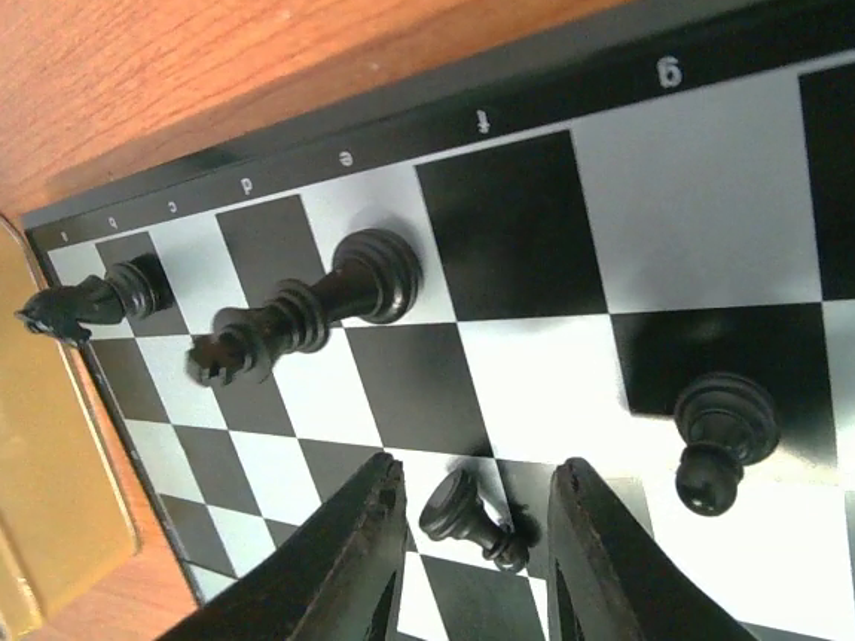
> Where does the chessboard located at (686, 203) sit laterally compared with the fingertips?
Options: left: 0.030 metres | right: 0.030 metres
right: 0.030 metres
> The small black pawn located at (454, 513) is the target. How far do I shift sideways and vertically to align?
Options: left: 0.006 metres; down: 0.026 metres | left: 0.006 metres; up: 0.026 metres
left: 0.006 metres; down: 0.026 metres
> How far forward along the approach axis does the chessboard sit relative to the gripper's fingertips?
Options: 0.013 metres | 0.027 metres | 0.117 metres | 0.056 metres
0.013 metres
> Would a 0.04 metres advance of the TCP along its approach vector fall short of the small black pawn located at (454, 513)?
Options: No | Yes
No
> From the hand camera, give the chessboard's vertical offset from the gripper centerline.
Options: up: 0.043 metres | down: 0.043 metres
up: 0.043 metres
